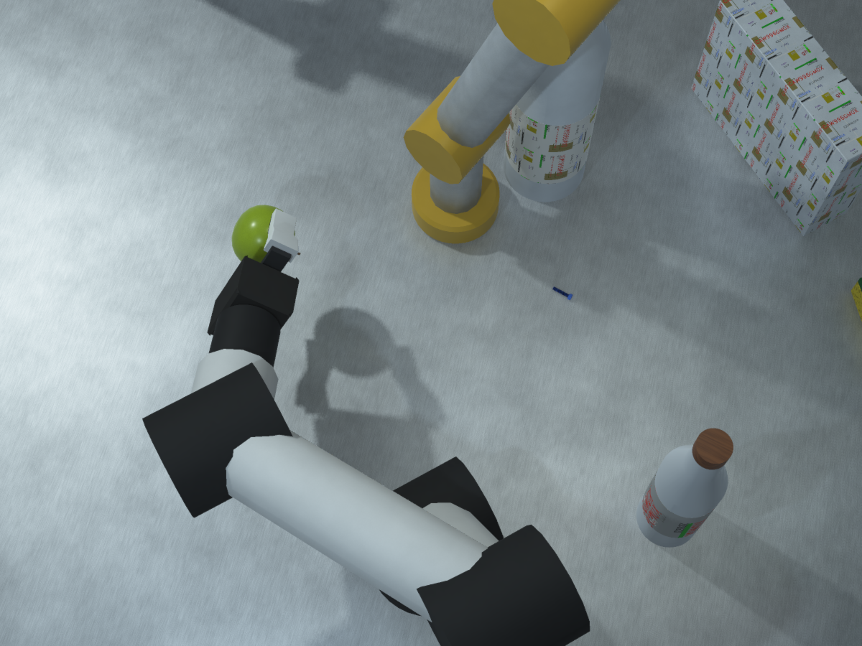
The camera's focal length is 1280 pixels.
distance from the box at (x=784, y=108) to the bottle at (x=685, y=489)? No need to be exact. 0.4 m
Quick one: depth of the box at (x=784, y=108)? No need to be exact. 1.3 m
What's the range from the camera to the bottle at (x=685, y=489)? No need to be exact. 1.1 m
How much distance separates the camera from the surface at (x=237, y=117)? No need to be exact. 1.4 m
Say whether the surface at (x=740, y=121) sits closer to the lens than the surface at (x=702, y=448) does. Reply YES or NO. NO
